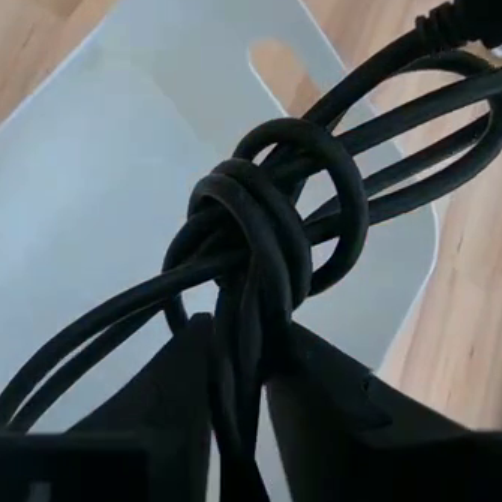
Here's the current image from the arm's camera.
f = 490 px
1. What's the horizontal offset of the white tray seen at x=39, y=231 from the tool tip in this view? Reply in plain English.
Compared with the fingertips, the white tray sits off to the side by 0.070 m left.
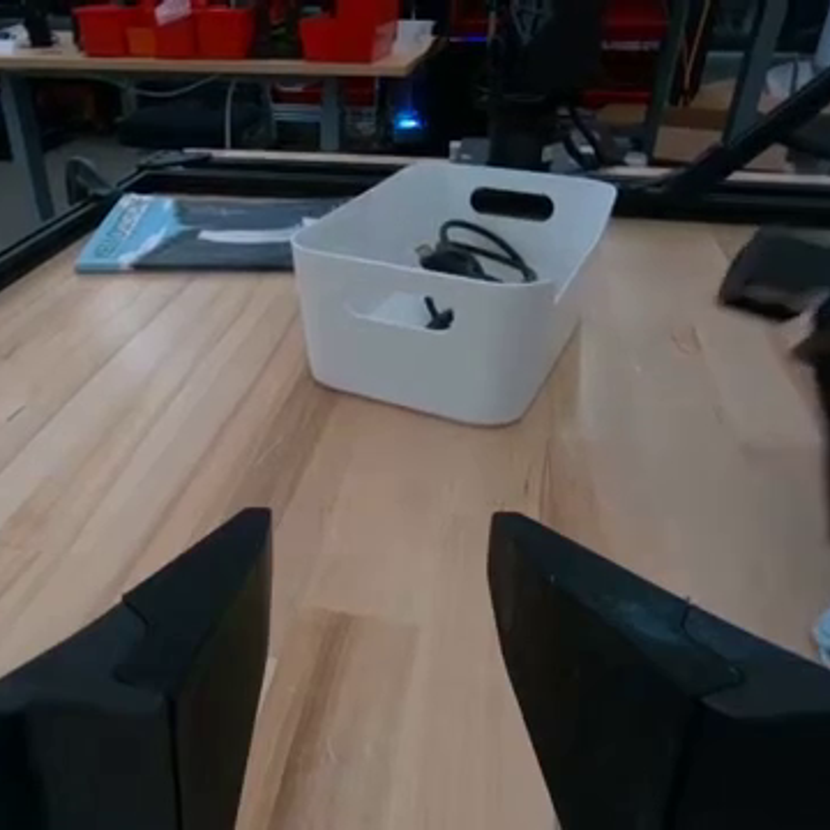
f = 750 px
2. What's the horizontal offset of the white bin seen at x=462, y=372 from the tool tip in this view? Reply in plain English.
Compared with the fingertips, the white bin seen at x=462, y=372 sits off to the side by 0.056 m right.
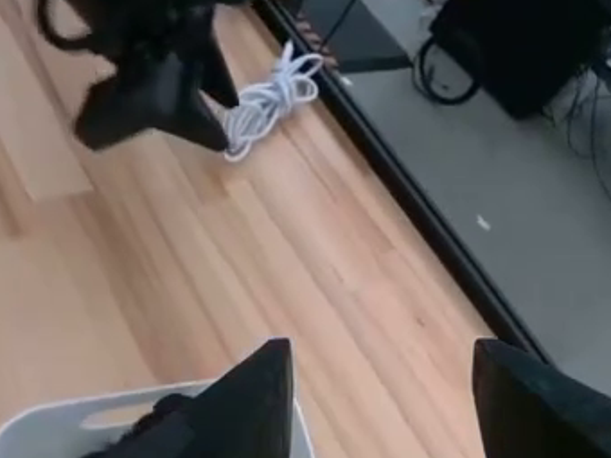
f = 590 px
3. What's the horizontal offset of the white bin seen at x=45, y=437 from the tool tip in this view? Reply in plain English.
Compared with the fingertips, the white bin sits off to the side by 0.135 m left.
